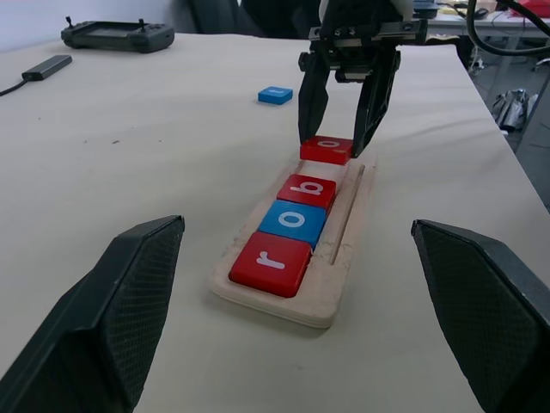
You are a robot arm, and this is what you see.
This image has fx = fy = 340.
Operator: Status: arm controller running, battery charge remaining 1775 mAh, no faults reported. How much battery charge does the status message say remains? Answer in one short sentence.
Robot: The remaining battery charge is 1775 mAh.
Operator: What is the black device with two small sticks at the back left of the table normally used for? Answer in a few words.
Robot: Remote control of a machine
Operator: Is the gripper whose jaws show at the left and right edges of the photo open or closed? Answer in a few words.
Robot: It is open
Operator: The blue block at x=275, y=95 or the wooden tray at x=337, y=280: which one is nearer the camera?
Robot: The wooden tray.
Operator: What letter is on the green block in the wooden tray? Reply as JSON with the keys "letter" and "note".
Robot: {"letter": null, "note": "There is no green block in the tray; the blocks there are red and blue."}
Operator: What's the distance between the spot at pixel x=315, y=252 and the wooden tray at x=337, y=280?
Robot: Around 1.9 cm.
